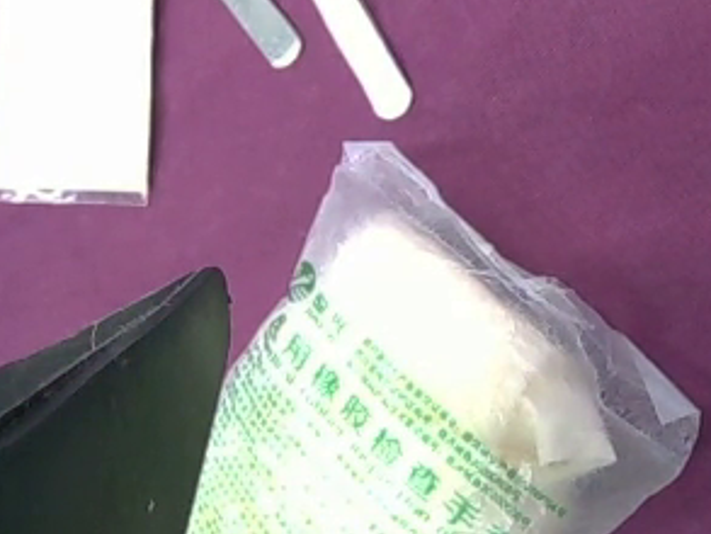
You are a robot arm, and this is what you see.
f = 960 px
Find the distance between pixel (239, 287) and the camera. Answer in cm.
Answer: 23.5
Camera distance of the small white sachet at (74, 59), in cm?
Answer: 25.3
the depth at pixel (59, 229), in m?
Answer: 0.266
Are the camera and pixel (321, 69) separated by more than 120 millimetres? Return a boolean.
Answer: True
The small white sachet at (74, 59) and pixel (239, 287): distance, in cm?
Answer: 7.5
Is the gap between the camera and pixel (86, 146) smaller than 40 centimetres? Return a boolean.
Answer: True
